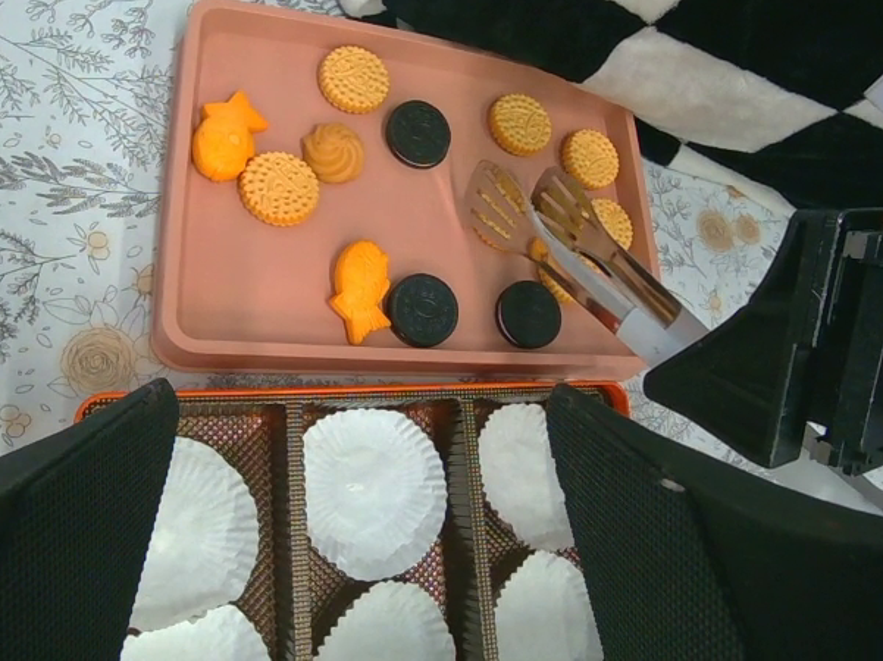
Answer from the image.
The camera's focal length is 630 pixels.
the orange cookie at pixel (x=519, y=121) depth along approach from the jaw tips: 13 inches
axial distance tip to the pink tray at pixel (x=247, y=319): 6 inches
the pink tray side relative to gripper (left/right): left
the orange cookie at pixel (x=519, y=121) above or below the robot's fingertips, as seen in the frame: above
